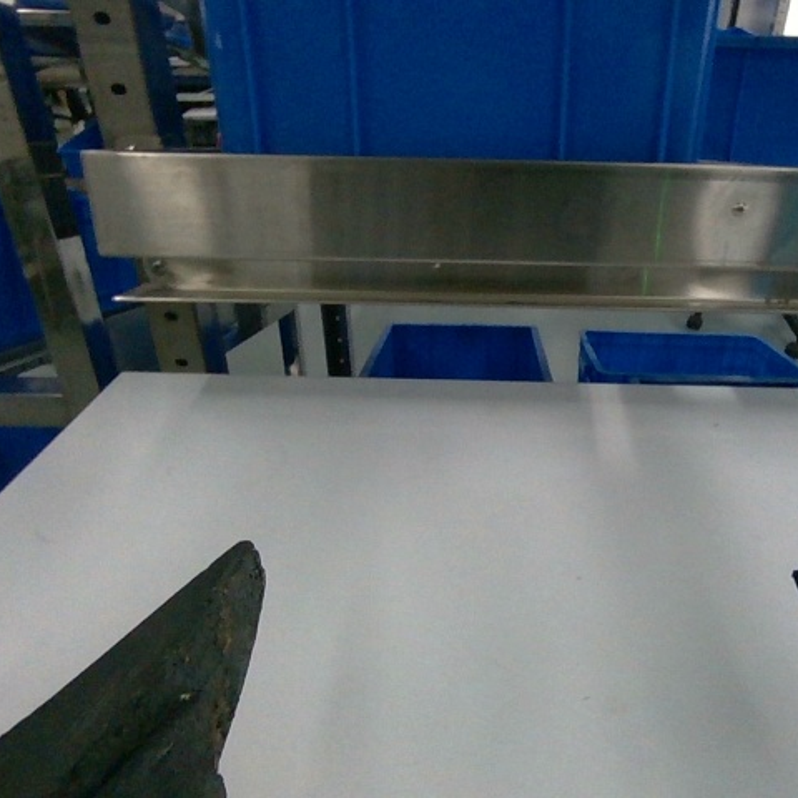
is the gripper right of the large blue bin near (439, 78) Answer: Yes.
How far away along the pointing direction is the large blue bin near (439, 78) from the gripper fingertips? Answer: 40.2 cm.
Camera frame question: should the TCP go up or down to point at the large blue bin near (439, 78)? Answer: Up.
